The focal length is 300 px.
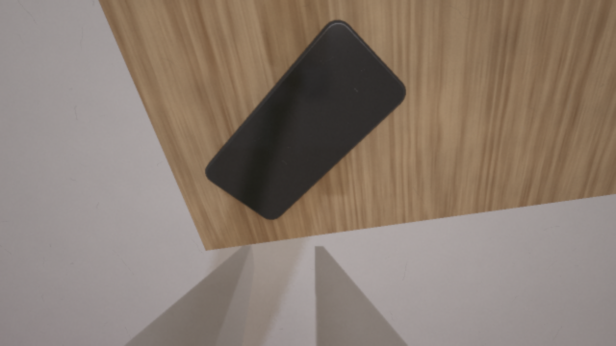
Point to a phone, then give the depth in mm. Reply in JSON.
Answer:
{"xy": [307, 122], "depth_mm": 205}

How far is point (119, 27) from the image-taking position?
183 mm

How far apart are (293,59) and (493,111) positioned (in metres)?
0.143

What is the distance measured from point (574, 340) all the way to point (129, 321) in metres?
0.483

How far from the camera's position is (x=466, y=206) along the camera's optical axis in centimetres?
25.0

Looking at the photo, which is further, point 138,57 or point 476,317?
point 476,317

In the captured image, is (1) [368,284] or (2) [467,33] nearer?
(2) [467,33]

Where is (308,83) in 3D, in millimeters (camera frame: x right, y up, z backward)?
(0, 57, -192)

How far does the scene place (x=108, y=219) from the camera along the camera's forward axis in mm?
250

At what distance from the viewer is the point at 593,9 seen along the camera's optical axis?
0.599ft

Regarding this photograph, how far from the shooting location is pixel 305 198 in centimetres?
24.3

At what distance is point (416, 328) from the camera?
0.326 m

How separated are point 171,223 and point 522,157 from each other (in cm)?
28.1

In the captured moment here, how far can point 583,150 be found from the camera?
227 mm

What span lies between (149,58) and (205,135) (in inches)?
2.29

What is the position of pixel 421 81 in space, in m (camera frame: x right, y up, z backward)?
(0.075, 0.061, -0.201)

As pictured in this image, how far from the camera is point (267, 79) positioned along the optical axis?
0.199 meters

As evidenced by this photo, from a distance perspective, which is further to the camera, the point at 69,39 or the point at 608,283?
the point at 608,283
